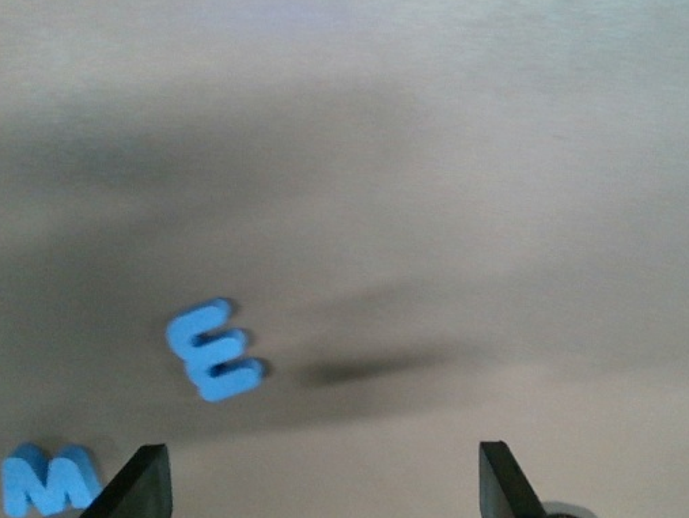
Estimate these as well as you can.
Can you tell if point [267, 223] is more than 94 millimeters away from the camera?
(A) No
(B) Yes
B
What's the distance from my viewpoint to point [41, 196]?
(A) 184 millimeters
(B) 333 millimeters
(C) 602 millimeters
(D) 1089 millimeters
A
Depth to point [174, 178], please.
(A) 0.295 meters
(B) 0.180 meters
B
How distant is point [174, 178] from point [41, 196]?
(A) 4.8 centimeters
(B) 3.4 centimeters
A
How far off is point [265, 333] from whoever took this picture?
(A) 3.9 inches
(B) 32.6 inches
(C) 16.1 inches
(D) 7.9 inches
D
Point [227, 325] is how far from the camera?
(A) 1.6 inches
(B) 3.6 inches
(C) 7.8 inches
C
